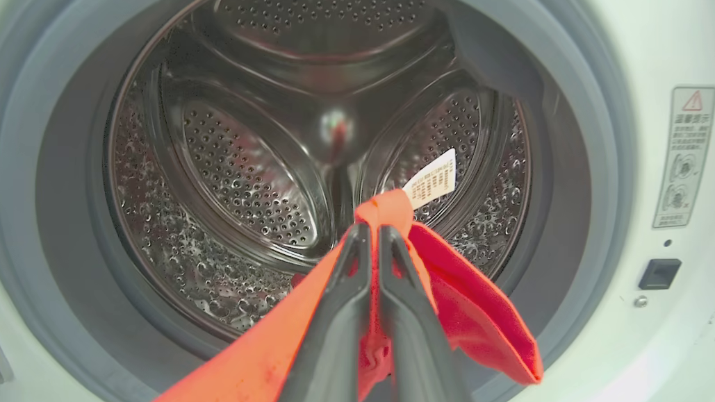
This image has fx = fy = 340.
Between the surface at x=684, y=65 and the surface at x=672, y=269, the more distant from the lens is the surface at x=672, y=269.
The extra depth of the surface at x=162, y=363 over the surface at x=522, y=287 is 3.1 centimeters.
The segment joining the surface at x=522, y=287 and the surface at x=672, y=269 has a length of 8.5 centimeters.
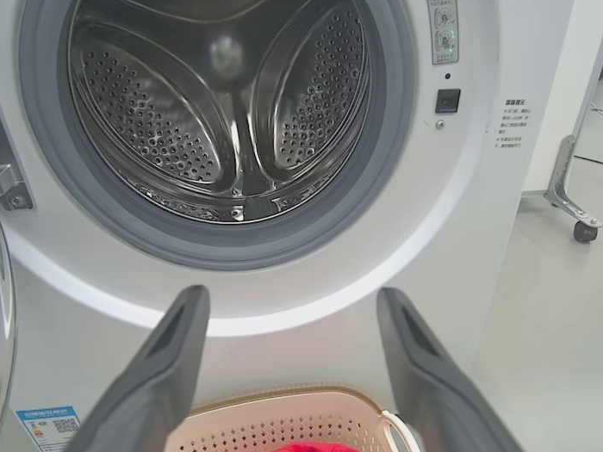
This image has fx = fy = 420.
Between the surface at x=545, y=362 and the surface at x=455, y=325, the more distant from the lens is the surface at x=545, y=362.
The extra depth of the surface at x=359, y=384 over the surface at x=452, y=84 is 15.6 centimeters.
The segment joining the surface at x=545, y=362 and the surface at x=433, y=6 has a length of 63.0 centimeters.
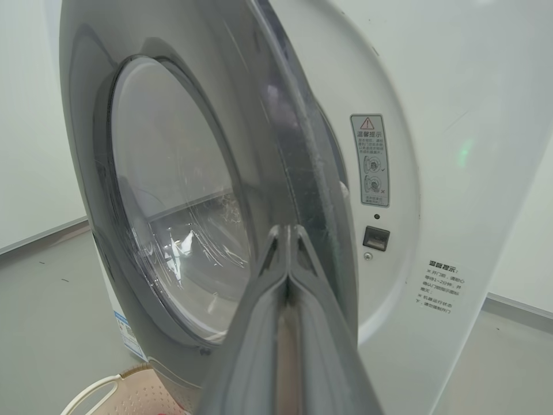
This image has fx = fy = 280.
Between the surface at x=432, y=236 and the surface at x=369, y=351, the more distant from the lens is the surface at x=369, y=351.
The extra depth of the surface at x=509, y=296 over the surface at x=387, y=16 is 56.3 centimeters.
The segment joining the surface at x=369, y=351 and the surface at x=15, y=31 has a length of 107.1 centimeters.
